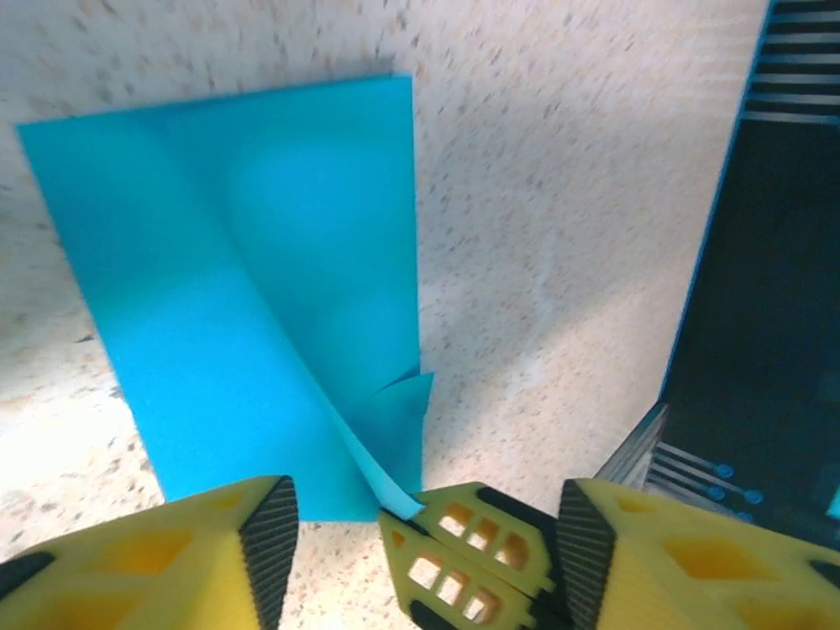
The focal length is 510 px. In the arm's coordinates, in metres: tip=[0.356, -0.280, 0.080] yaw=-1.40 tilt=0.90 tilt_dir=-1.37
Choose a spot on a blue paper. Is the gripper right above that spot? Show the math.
Blue paper: at (238, 230)
Spot straight below the gripper: (217, 370)
Error right in the image ≈ 0.011 m
Error up in the image ≈ 0.036 m
Image right, in the arm's axes = (cos(yaw), sin(yaw)) = (cos(-1.40), sin(-1.40)) = (0.170, -0.985)
Image up, in the arm's axes = (-sin(yaw), cos(yaw)) = (0.985, 0.170)
Move = error right · image right + error up · image up = 0.011 · (0.170, -0.985) + 0.036 · (0.985, 0.170) = (0.037, -0.005) m
Target = tip + move = (0.356, -0.280) + (0.037, -0.005) = (0.393, -0.285) m
Length of the move = √(0.037² + (-0.005)²) = 0.037 m
Lined up (within 0.02 m)? 0.037 ≥ 0.02, so no
